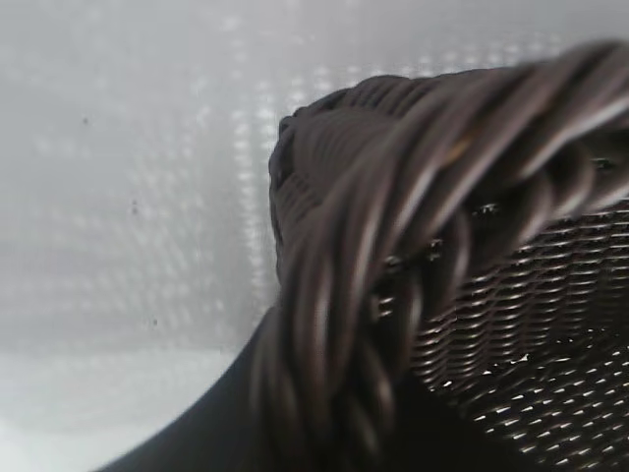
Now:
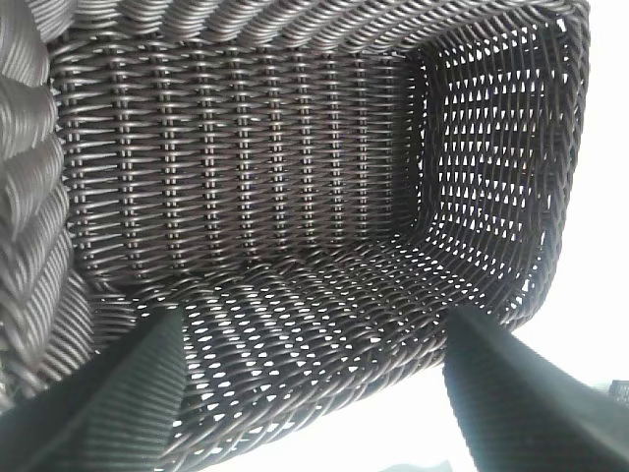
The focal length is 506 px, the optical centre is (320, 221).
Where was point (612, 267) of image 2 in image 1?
out of view
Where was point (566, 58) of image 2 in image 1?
out of view
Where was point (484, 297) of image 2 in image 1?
out of view
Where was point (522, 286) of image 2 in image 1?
out of view
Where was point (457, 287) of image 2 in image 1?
out of view
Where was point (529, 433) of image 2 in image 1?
on the gripper
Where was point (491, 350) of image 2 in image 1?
on the gripper
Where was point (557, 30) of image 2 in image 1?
out of view
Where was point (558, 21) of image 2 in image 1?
out of view
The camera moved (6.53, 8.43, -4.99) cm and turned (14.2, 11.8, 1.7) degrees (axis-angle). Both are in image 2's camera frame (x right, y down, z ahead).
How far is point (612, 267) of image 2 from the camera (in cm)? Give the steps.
Match in image 1: out of view, so can't triangulate
Depth ≈ 61.7 cm
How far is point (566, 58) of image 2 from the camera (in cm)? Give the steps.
Match in image 1: out of view, so can't triangulate
Depth ≈ 27.0 cm
